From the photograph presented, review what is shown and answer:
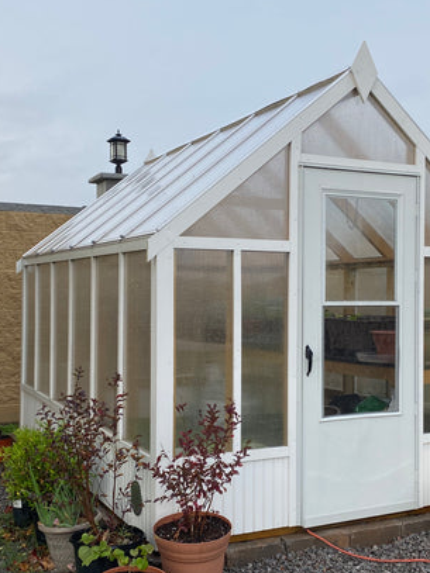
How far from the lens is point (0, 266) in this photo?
9.35 meters

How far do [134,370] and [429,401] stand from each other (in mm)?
2180

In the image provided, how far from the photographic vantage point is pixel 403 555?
4.54 meters

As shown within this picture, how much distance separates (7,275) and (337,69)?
18.7ft

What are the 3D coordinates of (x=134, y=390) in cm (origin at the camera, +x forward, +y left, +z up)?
(474, 54, -70)

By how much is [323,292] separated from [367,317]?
16.4 inches

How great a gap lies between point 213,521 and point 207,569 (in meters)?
0.37

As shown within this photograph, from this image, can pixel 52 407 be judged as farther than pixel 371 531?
Yes

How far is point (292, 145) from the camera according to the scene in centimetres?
469

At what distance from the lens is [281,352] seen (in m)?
4.64

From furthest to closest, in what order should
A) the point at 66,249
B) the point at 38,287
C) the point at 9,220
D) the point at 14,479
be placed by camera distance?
the point at 9,220
the point at 38,287
the point at 66,249
the point at 14,479

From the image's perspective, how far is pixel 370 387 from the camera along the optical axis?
4935 millimetres

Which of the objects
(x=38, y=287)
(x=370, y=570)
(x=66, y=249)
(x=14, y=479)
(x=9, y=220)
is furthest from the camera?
(x=9, y=220)

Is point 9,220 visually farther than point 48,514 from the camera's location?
Yes

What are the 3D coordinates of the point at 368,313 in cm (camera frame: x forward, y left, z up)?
(491, -109, -19)

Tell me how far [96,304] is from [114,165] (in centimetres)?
538

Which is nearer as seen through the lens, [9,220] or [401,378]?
[401,378]

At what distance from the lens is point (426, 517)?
497cm

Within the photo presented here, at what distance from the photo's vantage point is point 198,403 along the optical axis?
4.42 meters

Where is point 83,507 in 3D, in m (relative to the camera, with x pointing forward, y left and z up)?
(4.62, 0.85, -1.45)

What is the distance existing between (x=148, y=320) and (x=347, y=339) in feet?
4.62

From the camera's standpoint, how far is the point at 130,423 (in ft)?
15.8

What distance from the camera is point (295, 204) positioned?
184 inches
